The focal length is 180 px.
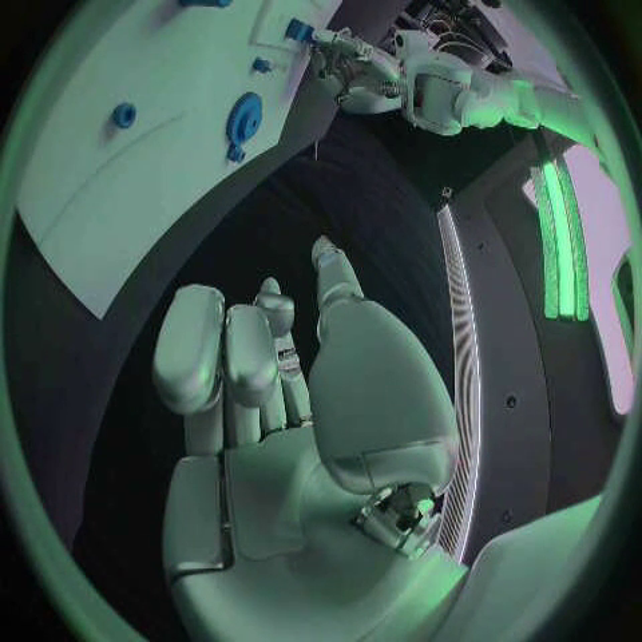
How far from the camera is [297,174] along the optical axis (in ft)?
2.927

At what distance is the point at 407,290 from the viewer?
1129 mm

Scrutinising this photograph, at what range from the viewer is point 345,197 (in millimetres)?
1055

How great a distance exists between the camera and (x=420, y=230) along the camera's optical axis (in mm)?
1571

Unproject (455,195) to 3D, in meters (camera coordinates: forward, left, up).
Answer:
(2.145, -2.291, 1.658)

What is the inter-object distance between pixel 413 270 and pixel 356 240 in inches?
23.36

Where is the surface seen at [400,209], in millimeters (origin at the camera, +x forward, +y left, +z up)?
(1450, -792, 844)

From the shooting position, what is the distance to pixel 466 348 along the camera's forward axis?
4.061 feet

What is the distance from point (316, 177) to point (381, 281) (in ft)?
2.127

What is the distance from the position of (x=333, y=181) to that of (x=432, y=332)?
3.657 feet

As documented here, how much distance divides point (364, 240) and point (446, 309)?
1.041m

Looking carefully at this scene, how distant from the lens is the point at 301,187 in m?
0.876

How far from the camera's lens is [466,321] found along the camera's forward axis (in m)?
1.334

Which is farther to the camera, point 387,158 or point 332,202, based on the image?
point 387,158

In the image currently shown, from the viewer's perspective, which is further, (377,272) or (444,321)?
(444,321)

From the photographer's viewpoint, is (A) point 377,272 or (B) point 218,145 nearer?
(B) point 218,145

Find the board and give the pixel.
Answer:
(121, 186)

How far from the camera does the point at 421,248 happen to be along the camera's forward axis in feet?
4.798
